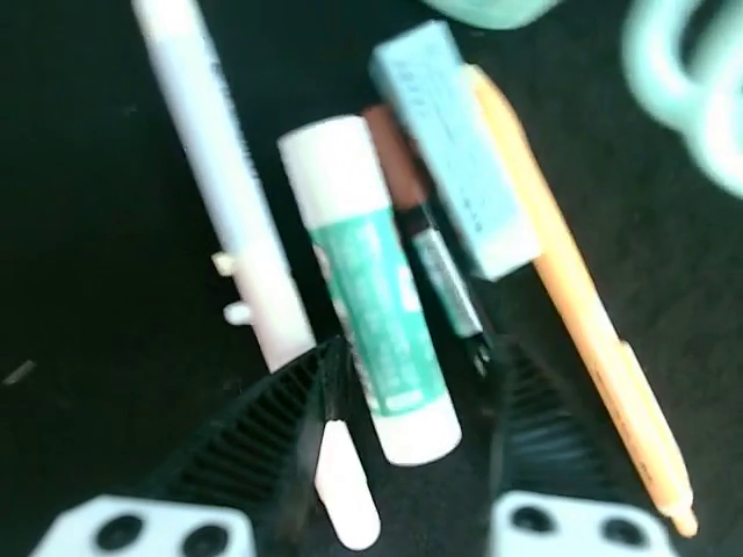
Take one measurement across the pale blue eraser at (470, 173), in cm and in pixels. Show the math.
Actual size ≈ 6.8 cm
Endpoints: (401, 34), (517, 267)
Apparent size = √((517 − 401)² + (267 − 34)²) = 260 px
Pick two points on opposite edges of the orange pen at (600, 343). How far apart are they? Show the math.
Actual size ≈ 16.2 cm
Endpoints: (465, 70), (695, 533)
Apparent size = √((695 − 465)² + (533 − 70)²) = 517 px
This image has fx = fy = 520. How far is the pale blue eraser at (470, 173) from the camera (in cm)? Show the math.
Distance = focal length × actual size ÷ apparent size = 520 × 6.8 ÷ 260 = 13.6 cm
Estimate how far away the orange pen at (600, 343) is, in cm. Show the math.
Distance = focal length × actual size ÷ apparent size = 520 × 16.2 ÷ 517 = 16.3 cm
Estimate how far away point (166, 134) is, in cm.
14.1
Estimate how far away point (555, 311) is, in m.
0.160
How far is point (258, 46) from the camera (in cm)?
14.4
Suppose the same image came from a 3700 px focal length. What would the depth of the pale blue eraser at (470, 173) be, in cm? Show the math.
Distance = focal length × actual size ÷ apparent size = 3700 × 6.8 ÷ 260 = 96.8 cm
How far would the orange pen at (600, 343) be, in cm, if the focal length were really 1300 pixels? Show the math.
Distance = focal length × actual size ÷ apparent size = 1300 × 16.2 ÷ 517 = 40.7 cm
